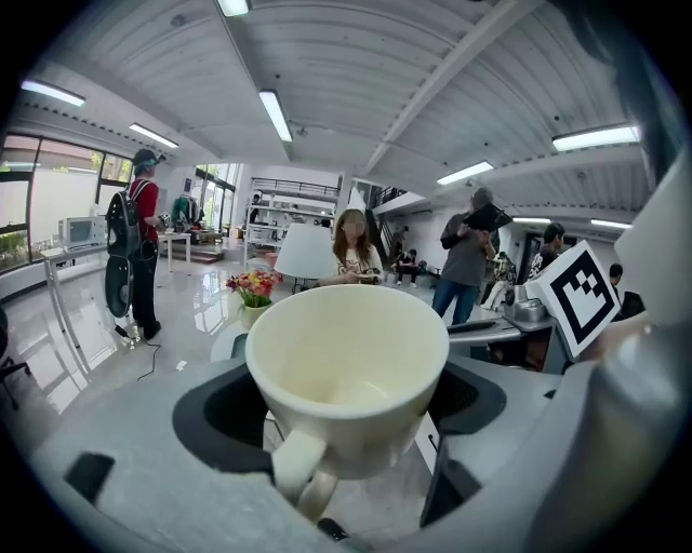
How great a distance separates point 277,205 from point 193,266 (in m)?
2.266

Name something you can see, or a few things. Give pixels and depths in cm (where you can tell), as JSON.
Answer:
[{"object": "single cream cup", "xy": [347, 367], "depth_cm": 10.3}, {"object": "ribbed ceiling", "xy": [356, 65]}]

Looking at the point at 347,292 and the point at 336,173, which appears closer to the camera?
the point at 347,292

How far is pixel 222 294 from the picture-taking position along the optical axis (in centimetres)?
199.7

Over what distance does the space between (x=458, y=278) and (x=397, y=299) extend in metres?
1.461

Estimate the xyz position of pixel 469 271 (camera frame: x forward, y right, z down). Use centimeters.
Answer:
(117.1, 104.2, -2.1)

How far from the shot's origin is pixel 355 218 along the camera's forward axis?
1.078 m

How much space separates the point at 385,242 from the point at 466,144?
13.483ft

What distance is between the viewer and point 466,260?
118.1 cm

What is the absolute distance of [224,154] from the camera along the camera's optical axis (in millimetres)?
2967

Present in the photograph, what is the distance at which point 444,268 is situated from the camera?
4.471ft

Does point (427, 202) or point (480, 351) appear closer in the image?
point (480, 351)

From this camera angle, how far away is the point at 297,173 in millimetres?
4367

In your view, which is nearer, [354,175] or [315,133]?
[315,133]

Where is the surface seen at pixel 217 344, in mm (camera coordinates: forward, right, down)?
(377, -365, 201)

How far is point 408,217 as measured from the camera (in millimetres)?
5839

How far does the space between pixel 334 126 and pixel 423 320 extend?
10.529 ft

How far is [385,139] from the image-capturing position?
2.166 m
